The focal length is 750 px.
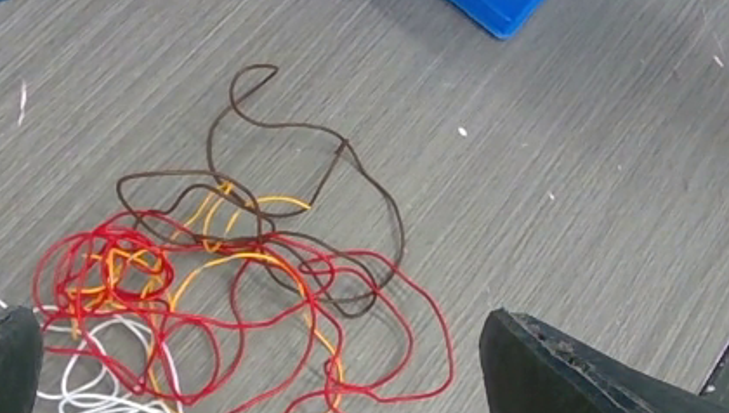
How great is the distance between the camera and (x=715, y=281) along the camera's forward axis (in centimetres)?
45.0

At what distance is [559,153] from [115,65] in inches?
10.11

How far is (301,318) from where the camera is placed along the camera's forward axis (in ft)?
1.243

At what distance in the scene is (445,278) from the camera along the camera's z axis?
1.333 ft

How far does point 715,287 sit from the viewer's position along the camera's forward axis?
44.8cm

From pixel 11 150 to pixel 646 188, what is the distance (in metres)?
0.356

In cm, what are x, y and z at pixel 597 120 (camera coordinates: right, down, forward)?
(13.7, -5.1, 46.5)

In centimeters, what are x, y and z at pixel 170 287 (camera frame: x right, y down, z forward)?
(-9.7, 4.0, 36.6)

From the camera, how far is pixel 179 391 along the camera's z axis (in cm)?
35.1

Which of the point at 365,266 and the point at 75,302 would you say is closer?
the point at 75,302

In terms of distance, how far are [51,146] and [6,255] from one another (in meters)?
0.061

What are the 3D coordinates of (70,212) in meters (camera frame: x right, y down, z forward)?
(-0.148, 0.003, 0.365)

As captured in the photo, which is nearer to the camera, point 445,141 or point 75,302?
point 75,302

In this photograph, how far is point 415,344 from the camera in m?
0.390

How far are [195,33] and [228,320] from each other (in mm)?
162

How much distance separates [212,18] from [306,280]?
15.8 centimetres

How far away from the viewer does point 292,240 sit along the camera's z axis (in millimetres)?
390

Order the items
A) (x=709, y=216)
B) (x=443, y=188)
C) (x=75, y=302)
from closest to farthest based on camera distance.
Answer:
(x=75, y=302), (x=443, y=188), (x=709, y=216)

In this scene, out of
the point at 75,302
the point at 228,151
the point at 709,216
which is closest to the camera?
the point at 75,302

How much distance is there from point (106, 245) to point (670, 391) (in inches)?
11.17

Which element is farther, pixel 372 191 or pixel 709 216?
pixel 709 216

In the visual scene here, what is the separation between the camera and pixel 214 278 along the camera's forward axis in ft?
1.226

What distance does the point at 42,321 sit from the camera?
345 millimetres
